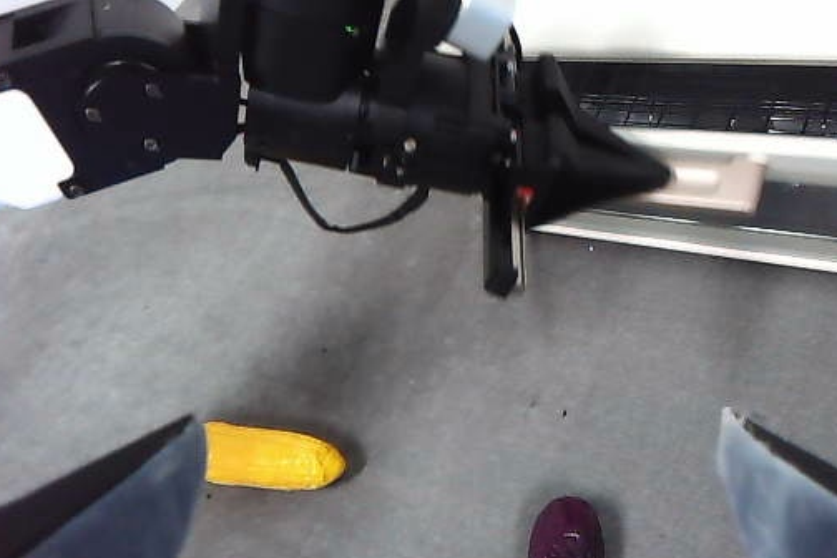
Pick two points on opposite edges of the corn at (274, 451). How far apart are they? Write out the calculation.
Physical span ≈ 3.8 cm
Edge pixels: (271, 486), (276, 430)
Span in the image = sqrt((276 - 271)^2 + (486 - 430)^2) = 56 px
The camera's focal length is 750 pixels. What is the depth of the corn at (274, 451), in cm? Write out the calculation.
Depth = focal length * physical span / span in the image = 750 * 3.8 / 56 = 50.9 cm
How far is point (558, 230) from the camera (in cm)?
57.2
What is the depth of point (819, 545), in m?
0.104
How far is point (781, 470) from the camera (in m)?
0.112
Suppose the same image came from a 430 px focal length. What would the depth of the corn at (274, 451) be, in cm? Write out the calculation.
Depth = focal length * physical span / span in the image = 430 * 3.8 / 56 = 29.2 cm
